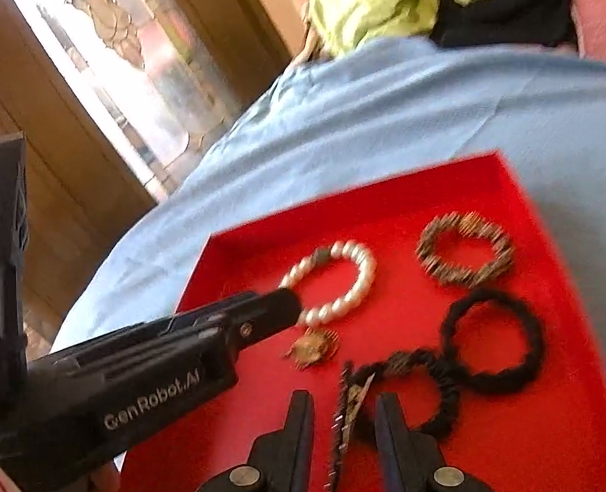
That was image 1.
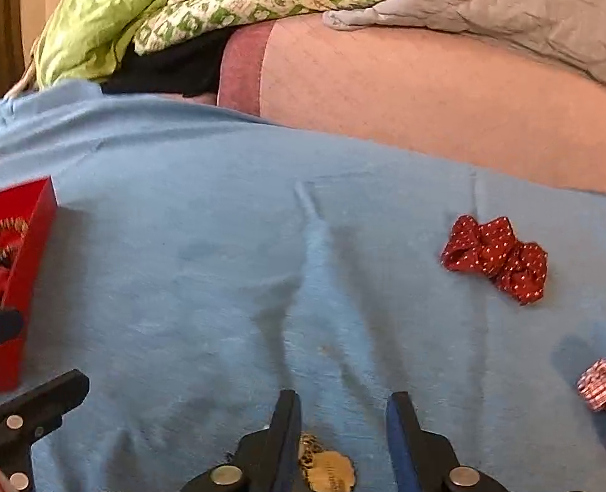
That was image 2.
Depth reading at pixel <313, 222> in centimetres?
34.0 cm

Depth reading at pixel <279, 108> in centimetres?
58.1 cm

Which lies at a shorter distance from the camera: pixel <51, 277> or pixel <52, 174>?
pixel <51, 277>

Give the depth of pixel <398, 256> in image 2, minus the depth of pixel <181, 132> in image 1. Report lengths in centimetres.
-66.9 cm

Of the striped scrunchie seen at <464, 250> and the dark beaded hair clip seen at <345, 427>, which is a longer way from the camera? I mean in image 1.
the striped scrunchie

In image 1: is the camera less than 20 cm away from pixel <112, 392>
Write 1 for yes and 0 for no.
1

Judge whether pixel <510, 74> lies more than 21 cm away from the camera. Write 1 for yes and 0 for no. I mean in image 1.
1

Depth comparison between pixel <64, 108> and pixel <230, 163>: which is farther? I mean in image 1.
pixel <64, 108>

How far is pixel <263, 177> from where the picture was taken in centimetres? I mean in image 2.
40.7 cm

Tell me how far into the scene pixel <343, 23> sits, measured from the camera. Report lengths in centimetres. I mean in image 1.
58.8 cm

